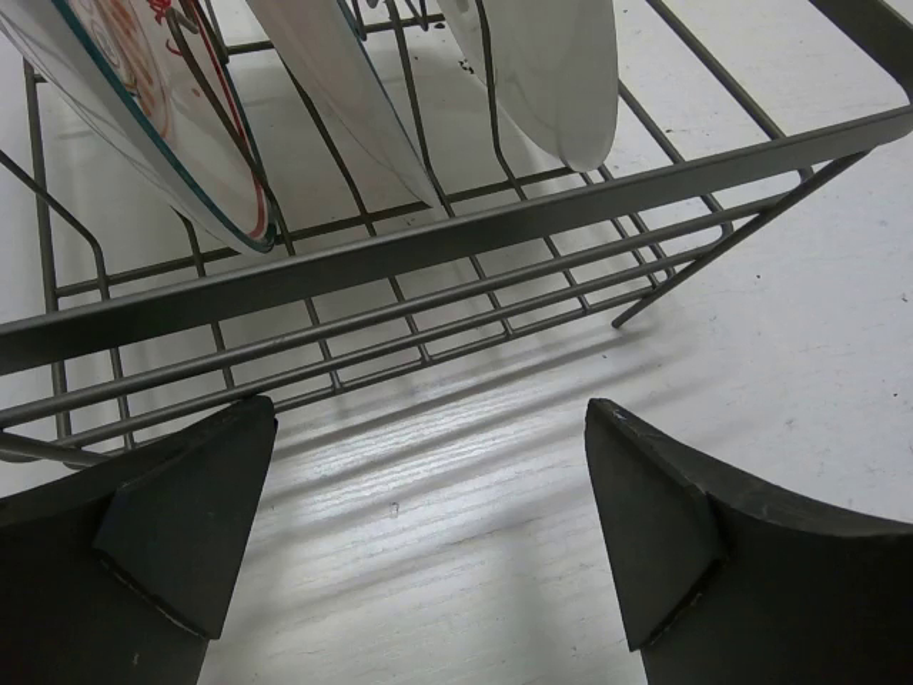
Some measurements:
the depth move for the dish rack at pixel (49, 338) to reach the plate at pixel (552, 49), relative to the camera, is farther
The dish rack at pixel (49, 338), when compared with the plate at pixel (552, 49) in the photo, sits on the left.
The answer for where the plate at pixel (552, 49) is vertically in the image relative to the dish rack at pixel (49, 338) is up.
